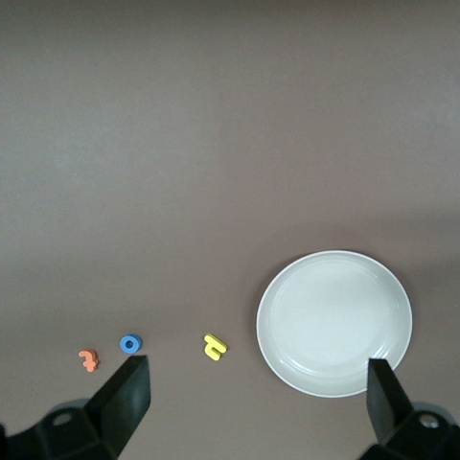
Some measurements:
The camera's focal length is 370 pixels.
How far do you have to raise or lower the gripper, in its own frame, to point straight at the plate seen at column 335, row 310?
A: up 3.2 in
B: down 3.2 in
B: down 3.2 in
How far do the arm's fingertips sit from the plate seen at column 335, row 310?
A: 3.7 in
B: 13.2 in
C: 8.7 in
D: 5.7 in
B: 13.2 in
